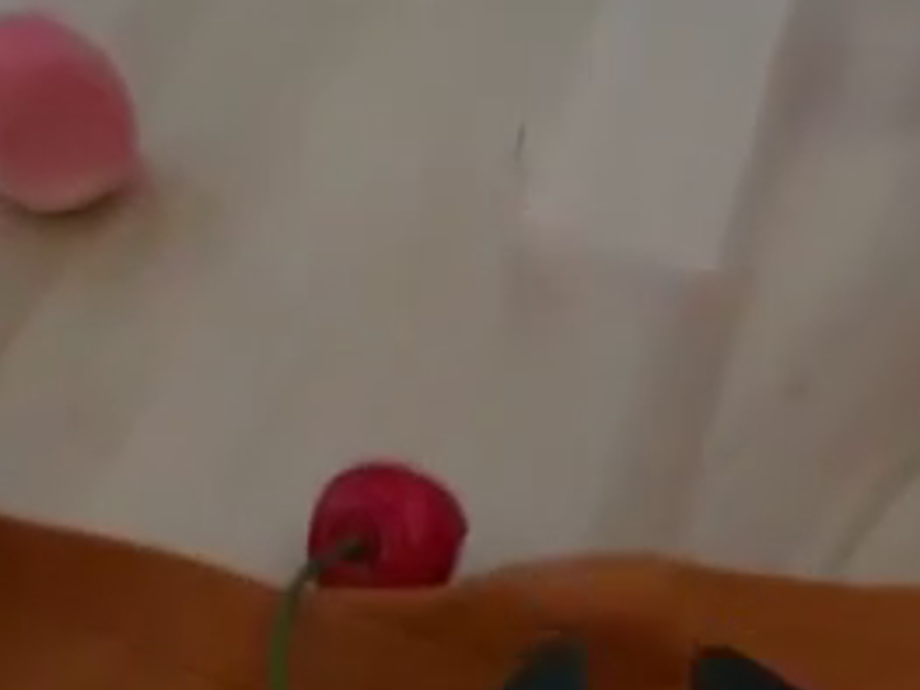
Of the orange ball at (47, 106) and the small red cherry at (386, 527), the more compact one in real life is the small red cherry.
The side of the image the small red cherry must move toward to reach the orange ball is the left.
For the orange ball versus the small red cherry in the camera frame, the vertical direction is up.
